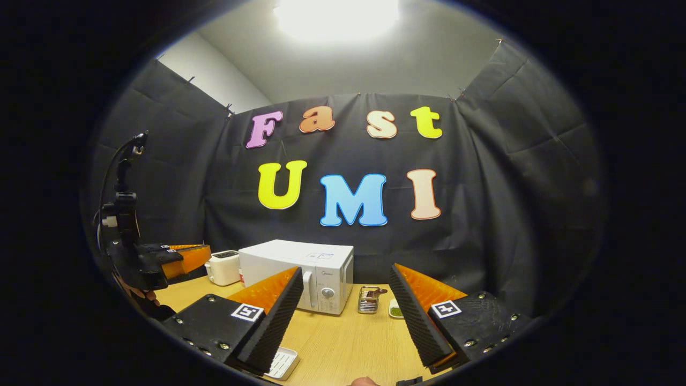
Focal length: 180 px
**Question:** How much distance separates the camera from the spot at [345, 95]?
**Answer:** It's about 1041 mm away.

**Question:** How far from the camera would you say the spot at [475, 213] is?
**Answer:** Maybe 738 mm.

**Question:** Is the spot at [468, 118] located more distant from the camera compared to the spot at [438, 101]?
**Answer:** No.

**Question:** How far back from the lens is the spot at [468, 116]?
**Answer:** 791 mm.

**Question:** the camera and the spot at [294, 190] more than 2000 mm apart?
**Answer:** No.

**Question:** Guess how far the spot at [236, 143] is from the lens.
**Answer:** Somewhere near 1067 mm.

